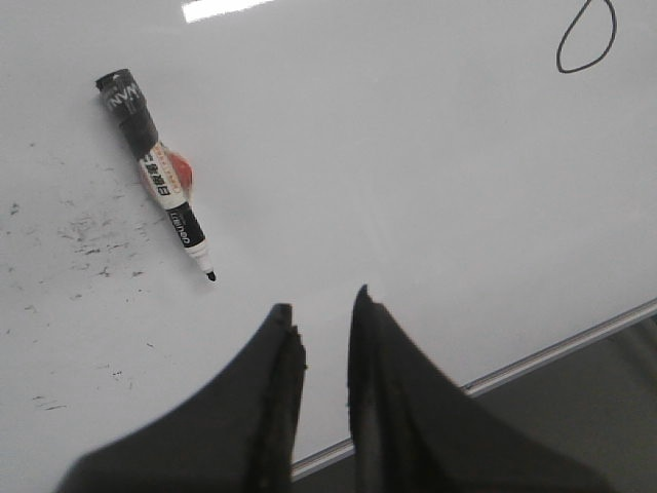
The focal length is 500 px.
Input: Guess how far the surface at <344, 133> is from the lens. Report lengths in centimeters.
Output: 35.1 centimeters
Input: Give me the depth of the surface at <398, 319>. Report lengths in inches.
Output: 16.3 inches
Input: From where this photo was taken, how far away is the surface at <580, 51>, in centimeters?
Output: 37.9 centimeters
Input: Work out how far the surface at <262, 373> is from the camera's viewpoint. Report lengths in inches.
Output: 3.4 inches
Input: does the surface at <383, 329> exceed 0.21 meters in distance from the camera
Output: no
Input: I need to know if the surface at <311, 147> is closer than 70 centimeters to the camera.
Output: yes
